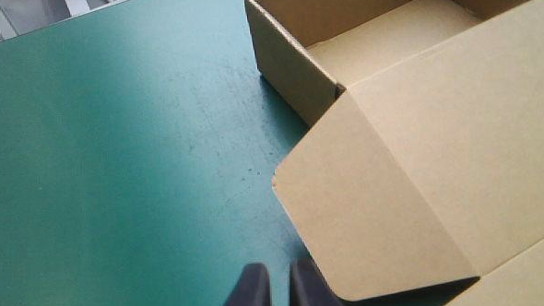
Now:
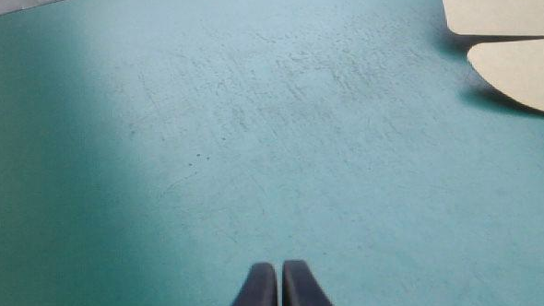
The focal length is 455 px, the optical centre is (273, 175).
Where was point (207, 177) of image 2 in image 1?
[259, 190]
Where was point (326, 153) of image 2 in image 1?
hidden
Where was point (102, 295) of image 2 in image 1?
[180, 299]
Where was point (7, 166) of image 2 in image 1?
[87, 179]
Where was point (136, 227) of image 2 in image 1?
[201, 238]
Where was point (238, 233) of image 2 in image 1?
[288, 245]
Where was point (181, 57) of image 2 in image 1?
[227, 66]
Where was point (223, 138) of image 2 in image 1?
[270, 152]
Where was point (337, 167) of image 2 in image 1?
hidden
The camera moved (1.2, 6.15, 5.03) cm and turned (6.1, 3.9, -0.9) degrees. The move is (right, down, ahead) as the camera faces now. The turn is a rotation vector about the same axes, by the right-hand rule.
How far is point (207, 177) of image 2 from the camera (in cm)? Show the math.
In image 1: (259, 190)
Lens distortion: small
With the camera's turn undone = (259, 190) rotated by (-6.1, -3.9, 0.9) degrees = (227, 239)
Shift in y = 239 − 177 = 62 px
Pixels from centre = 239 − 175 = 64 px
Depth = (focal length × move down − pixels from centre × move ahead) / shift = (455 × 6.15 − 64 × 5.03) / 62 = (2798.25 − 321.92) / 62 = 2476.33 / 62 = 39.9 cm
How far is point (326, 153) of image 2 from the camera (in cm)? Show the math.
In image 1: hidden, so can't triangulate
Depth by eye ≈ 40.6 cm
